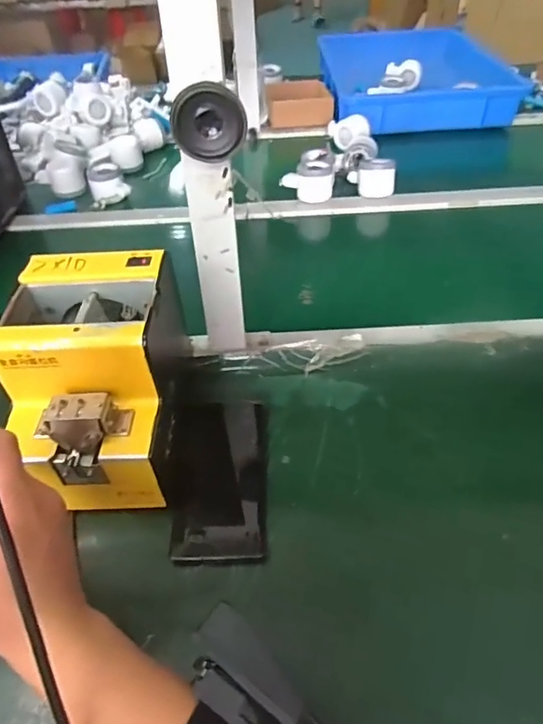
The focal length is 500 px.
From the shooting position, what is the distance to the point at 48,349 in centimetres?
37.2

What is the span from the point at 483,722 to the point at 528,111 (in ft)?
3.814

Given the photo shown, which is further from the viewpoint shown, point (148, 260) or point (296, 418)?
point (296, 418)

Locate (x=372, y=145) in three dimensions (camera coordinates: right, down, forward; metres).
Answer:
(0.180, -0.385, 0.892)

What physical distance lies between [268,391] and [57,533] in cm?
27.2

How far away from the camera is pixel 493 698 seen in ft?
1.154

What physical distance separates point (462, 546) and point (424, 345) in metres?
0.218

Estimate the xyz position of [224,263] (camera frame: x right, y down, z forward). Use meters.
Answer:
(-0.045, -0.095, 0.481)

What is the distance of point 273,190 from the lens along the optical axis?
1187 mm

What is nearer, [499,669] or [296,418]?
[499,669]

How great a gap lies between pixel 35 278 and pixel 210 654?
1.102 feet

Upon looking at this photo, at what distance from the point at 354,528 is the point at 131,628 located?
188 millimetres

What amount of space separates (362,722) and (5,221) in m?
0.842

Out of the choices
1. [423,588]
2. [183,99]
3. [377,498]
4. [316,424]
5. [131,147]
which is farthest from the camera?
[131,147]

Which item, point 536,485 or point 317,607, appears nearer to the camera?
point 317,607

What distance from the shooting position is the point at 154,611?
0.369 m

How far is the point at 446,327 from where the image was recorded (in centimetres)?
57.1

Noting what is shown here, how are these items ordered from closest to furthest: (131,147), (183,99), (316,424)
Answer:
(183,99) → (316,424) → (131,147)

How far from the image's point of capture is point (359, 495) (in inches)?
17.25

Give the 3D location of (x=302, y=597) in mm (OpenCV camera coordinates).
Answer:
(23, 180, 384)

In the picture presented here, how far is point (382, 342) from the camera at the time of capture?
1.797 feet

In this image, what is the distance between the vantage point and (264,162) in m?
1.159

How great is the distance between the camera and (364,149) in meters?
0.877
